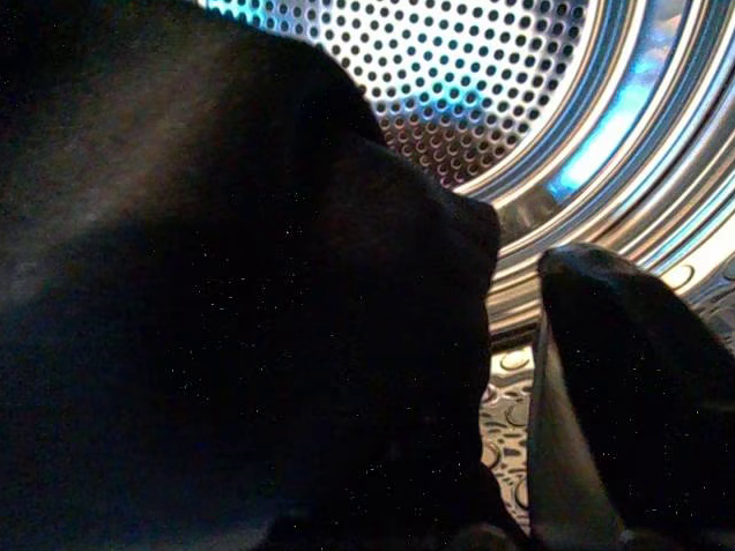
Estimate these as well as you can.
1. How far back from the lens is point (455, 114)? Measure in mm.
409 millimetres
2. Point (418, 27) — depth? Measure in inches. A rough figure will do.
16 inches
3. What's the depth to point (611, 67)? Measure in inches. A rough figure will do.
14 inches
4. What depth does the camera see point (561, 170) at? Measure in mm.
391 millimetres
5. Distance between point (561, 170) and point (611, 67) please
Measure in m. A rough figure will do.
0.08 metres
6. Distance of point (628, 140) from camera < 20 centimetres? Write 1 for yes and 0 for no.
0
